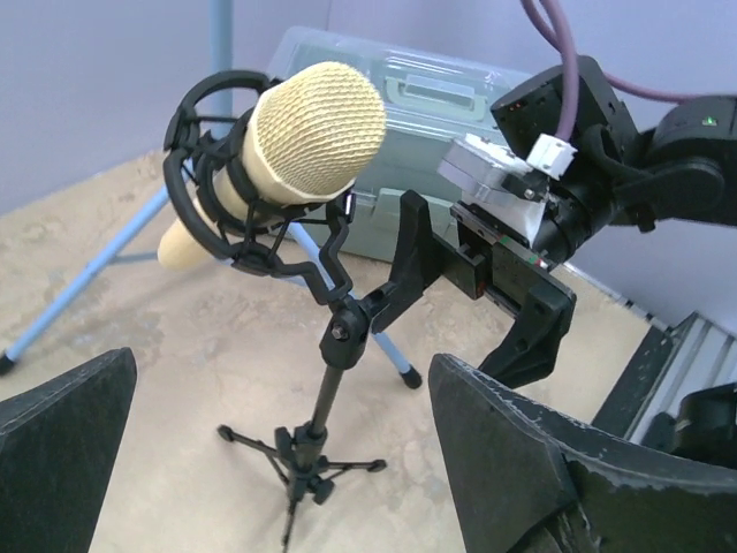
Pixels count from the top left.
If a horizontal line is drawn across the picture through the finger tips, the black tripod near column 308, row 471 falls below it.
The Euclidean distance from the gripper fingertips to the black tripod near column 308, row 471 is 28.2 cm.
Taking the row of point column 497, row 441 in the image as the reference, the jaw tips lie above it.
